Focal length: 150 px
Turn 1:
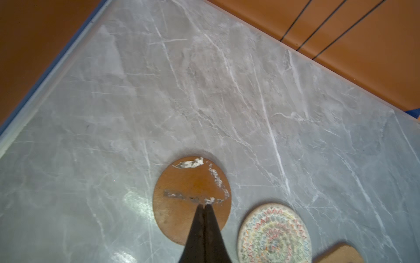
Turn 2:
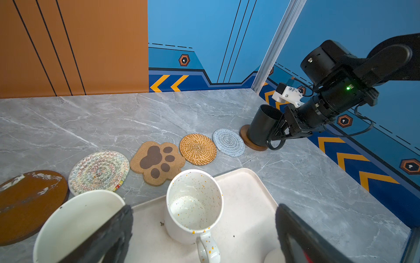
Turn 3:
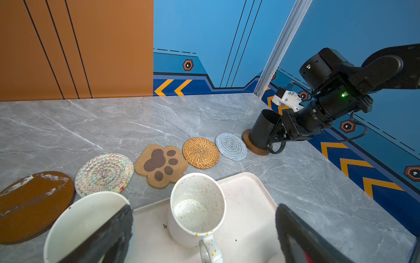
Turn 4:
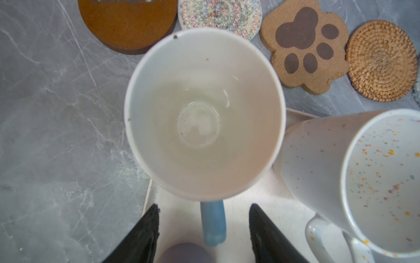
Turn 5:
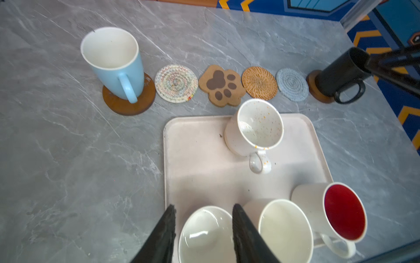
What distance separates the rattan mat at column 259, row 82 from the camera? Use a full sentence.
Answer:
Judging by eye, the rattan mat at column 259, row 82 is 41.6cm from the camera.
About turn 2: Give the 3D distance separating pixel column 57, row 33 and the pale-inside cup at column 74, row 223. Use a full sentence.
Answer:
The estimated distance from the pale-inside cup at column 74, row 223 to pixel column 57, row 33 is 44.0cm.
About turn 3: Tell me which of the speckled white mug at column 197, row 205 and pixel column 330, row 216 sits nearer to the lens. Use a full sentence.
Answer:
Of the speckled white mug at column 197, row 205 and pixel column 330, row 216, the camera is closer to the speckled white mug at column 197, row 205.
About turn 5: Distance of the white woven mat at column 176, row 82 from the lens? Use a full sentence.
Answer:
From the lens, the white woven mat at column 176, row 82 is about 36.4cm away.
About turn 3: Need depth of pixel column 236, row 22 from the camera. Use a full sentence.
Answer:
The camera's distance to pixel column 236, row 22 comes out to 56.9cm.
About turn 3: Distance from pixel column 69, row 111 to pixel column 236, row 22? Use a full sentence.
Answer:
Pixel column 236, row 22 and pixel column 69, row 111 sit about 62.7cm from each other.
